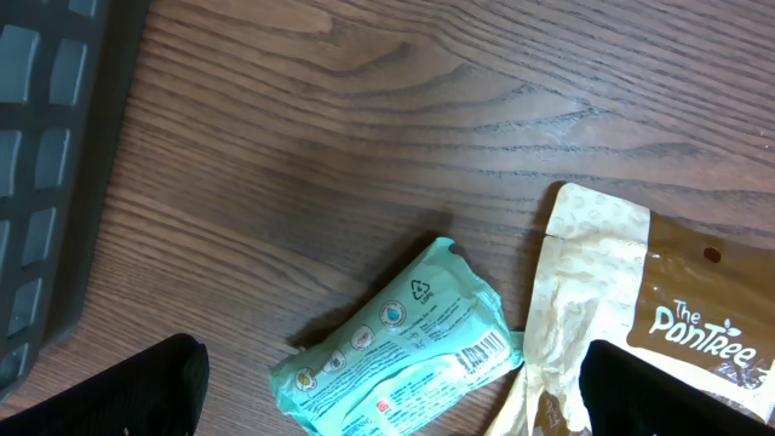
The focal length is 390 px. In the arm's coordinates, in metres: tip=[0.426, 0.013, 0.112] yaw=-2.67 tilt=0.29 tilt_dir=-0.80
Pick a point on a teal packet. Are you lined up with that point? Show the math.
Teal packet: at (394, 351)
Going straight down, the gripper lands at: (406, 242)
Gap right in the image ≈ -0.004 m
Gap up in the image ≈ -0.050 m
Image right, in the arm's axes = (cos(yaw), sin(yaw)) = (cos(-2.67), sin(-2.67)) = (-0.891, -0.454)
Image up, in the arm's axes = (-sin(yaw), cos(yaw)) = (0.454, -0.891)
Move = gap right × image right + gap up × image up = -0.004 × (-0.891, -0.454) + (-0.050) × (0.454, -0.891) = (-0.019, 0.046) m
Goal = tip + move = (0.426, 0.013) + (-0.019, 0.046) = (0.407, 0.059) m
Length of the move = √((-0.019)² + 0.046²) = 0.050 m
Lined up (within 0.02 m)? 0.050 ≥ 0.02, so no
